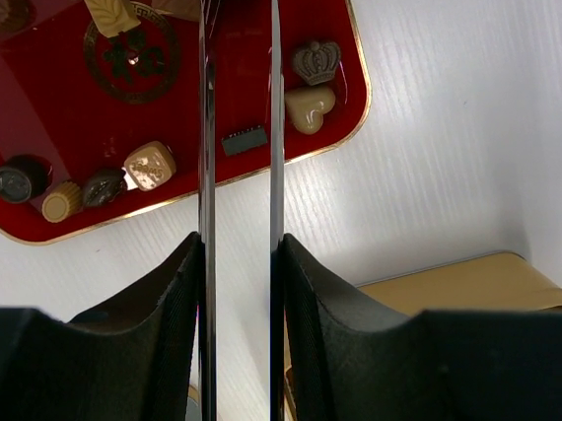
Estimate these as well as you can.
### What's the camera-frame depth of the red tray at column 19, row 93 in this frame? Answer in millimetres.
About 228 millimetres from the camera.

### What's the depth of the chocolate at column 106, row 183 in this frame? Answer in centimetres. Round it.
Depth: 24 centimetres.

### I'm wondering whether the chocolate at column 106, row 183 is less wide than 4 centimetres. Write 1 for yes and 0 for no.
1

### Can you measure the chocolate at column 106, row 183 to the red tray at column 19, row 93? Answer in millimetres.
About 74 millimetres, straight-line.

